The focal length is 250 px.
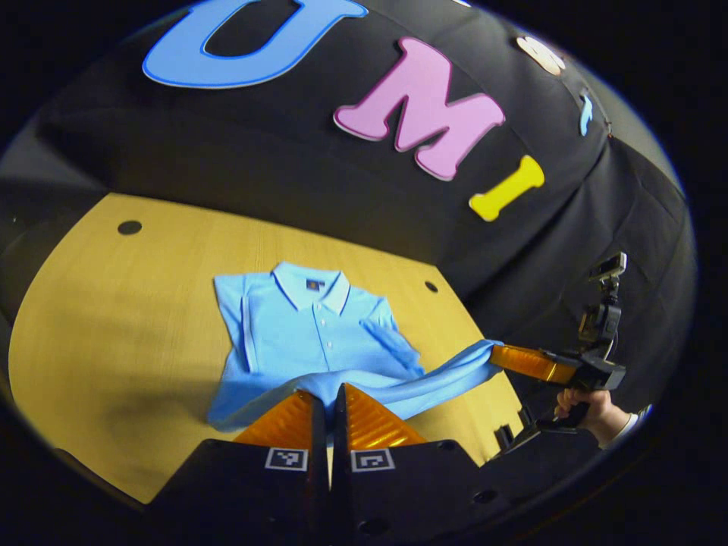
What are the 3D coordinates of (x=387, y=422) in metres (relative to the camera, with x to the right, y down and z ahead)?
(0.012, 0.076, 0.091)

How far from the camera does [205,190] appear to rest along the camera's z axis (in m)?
0.41

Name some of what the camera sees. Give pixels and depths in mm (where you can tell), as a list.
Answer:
- wooden table [114,318]
- light-blue polo shirt [311,334]: 395 mm

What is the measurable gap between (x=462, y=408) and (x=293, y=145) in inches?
26.85

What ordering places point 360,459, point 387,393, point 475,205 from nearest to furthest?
point 360,459, point 387,393, point 475,205

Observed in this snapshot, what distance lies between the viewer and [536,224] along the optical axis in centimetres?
76.3

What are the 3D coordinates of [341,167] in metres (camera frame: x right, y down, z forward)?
(-0.041, -0.241, 0.453)

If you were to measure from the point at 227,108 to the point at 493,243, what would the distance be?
89.6cm

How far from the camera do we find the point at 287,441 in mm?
70

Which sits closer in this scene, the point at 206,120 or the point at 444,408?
the point at 206,120

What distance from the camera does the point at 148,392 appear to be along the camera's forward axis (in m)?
0.17

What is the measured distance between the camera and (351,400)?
0.369 ft

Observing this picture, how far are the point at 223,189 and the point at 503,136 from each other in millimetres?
675

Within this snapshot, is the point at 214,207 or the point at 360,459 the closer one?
the point at 360,459

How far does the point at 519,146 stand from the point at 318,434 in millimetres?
749

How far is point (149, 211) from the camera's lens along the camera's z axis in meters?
0.38

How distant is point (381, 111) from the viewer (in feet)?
1.15

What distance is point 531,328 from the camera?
0.85 metres
